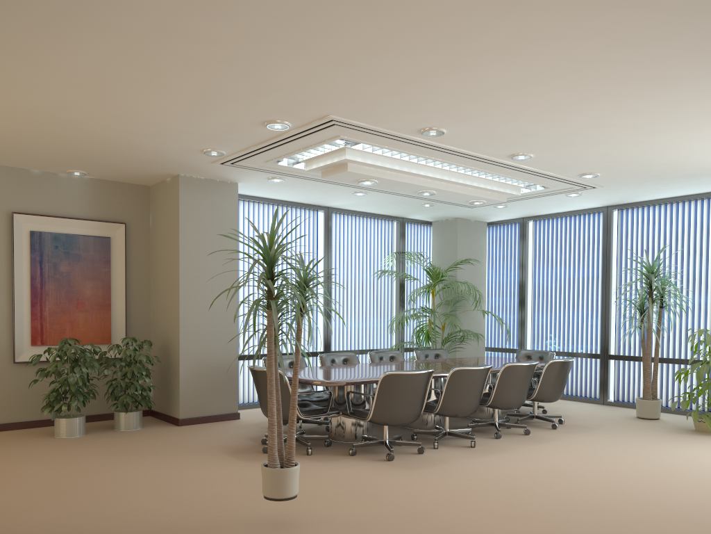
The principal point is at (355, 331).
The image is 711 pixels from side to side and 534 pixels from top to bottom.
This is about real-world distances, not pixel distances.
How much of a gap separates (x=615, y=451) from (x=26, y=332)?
6685mm

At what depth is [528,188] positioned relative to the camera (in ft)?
26.8

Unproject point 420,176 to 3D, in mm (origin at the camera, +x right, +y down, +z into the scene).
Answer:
(739, -1764, 6965)

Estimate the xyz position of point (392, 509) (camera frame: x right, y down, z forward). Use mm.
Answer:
(265, 1260, 4361)

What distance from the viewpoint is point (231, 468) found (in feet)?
17.9

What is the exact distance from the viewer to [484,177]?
7461 millimetres

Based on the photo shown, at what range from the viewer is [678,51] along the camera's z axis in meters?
3.82

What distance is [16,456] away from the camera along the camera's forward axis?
230 inches

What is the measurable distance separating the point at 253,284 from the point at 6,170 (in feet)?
11.0

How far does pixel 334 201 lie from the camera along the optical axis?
915 centimetres

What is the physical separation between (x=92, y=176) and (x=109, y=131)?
84.7 inches

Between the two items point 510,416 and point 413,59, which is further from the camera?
point 510,416

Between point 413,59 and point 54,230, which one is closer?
point 413,59

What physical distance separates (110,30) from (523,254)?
8172 mm

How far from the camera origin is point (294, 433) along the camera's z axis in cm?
399

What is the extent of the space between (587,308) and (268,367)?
24.0 feet

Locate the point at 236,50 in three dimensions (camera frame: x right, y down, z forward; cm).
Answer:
(-75, -177, 386)

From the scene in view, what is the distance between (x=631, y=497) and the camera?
15.4 ft

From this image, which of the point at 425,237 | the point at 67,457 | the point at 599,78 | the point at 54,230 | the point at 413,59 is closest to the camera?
the point at 413,59

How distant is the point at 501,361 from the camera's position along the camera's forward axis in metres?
8.30

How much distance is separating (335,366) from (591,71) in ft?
14.1

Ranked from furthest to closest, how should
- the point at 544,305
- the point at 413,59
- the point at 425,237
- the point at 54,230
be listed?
the point at 425,237 > the point at 544,305 > the point at 54,230 > the point at 413,59
